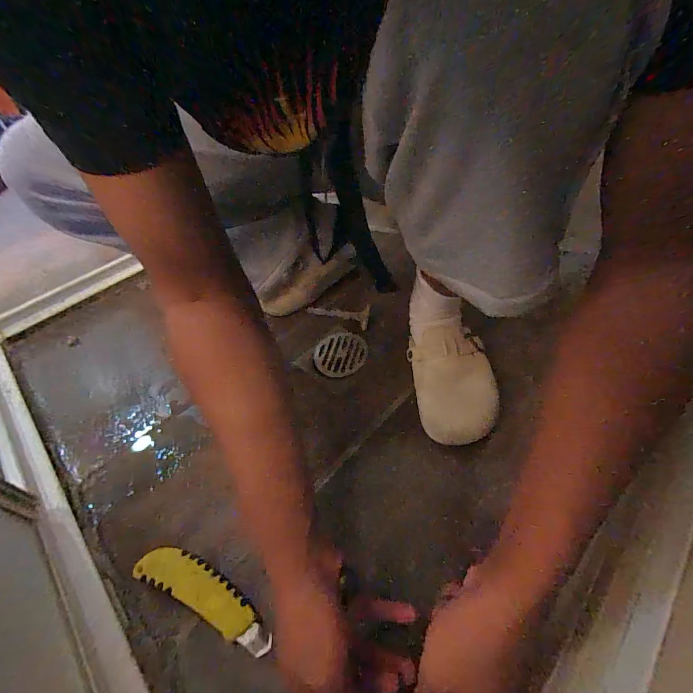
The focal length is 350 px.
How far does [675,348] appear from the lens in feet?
0.70

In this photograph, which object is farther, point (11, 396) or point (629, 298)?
point (11, 396)

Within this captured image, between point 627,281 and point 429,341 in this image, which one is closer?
point 627,281

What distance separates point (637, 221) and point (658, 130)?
50mm

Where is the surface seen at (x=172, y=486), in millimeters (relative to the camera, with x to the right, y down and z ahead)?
(-209, 169, 422)

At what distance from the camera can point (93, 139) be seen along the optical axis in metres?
0.24

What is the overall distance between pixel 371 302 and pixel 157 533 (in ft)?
1.39

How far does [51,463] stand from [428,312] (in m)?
0.52

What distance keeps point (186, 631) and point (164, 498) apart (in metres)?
0.14

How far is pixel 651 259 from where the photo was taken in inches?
8.67

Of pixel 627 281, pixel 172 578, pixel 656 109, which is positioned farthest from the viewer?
pixel 172 578

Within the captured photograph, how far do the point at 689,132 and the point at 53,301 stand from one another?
91.7 cm

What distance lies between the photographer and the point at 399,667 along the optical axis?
27.5 centimetres

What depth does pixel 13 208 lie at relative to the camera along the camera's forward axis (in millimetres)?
1335

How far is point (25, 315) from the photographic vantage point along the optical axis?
0.67 metres

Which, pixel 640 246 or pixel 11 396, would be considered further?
pixel 11 396

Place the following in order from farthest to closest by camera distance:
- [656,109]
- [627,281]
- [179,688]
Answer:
[179,688]
[627,281]
[656,109]

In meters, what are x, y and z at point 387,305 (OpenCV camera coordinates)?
(0.066, -0.066, 0.573)

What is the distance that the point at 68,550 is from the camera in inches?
13.95

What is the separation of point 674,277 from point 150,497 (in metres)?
0.53

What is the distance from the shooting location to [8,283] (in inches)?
47.53

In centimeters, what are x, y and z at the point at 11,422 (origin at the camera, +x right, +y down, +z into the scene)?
(-45.7, 10.4, 48.0)

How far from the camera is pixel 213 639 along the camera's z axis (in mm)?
322
